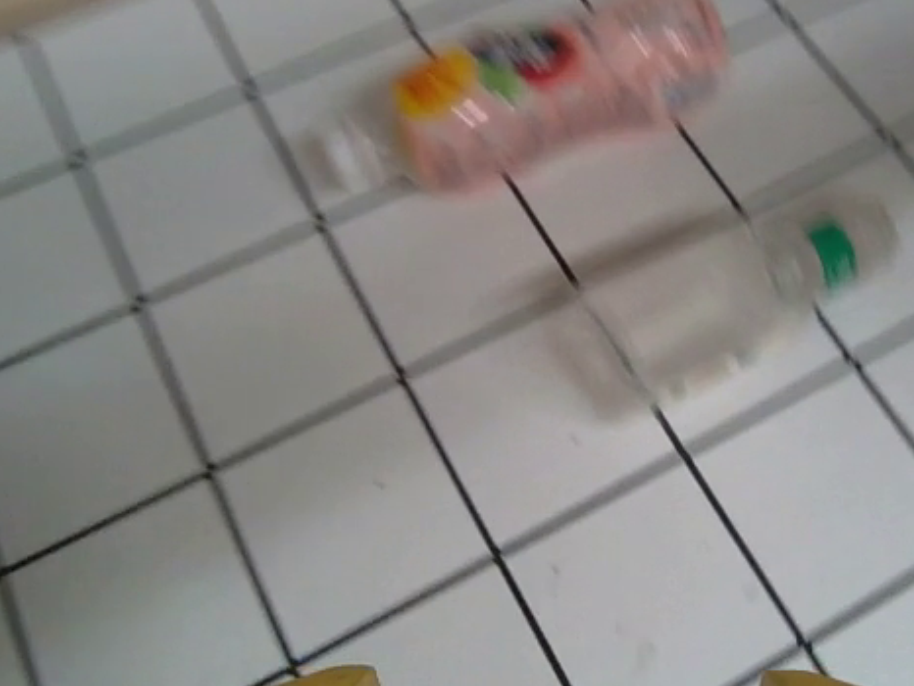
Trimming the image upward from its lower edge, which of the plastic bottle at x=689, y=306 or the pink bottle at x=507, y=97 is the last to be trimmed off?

The pink bottle

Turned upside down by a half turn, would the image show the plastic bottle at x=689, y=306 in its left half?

Yes

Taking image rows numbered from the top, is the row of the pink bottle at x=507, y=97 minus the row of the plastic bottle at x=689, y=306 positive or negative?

Negative

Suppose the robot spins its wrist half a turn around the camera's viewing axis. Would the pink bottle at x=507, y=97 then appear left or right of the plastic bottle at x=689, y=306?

Right

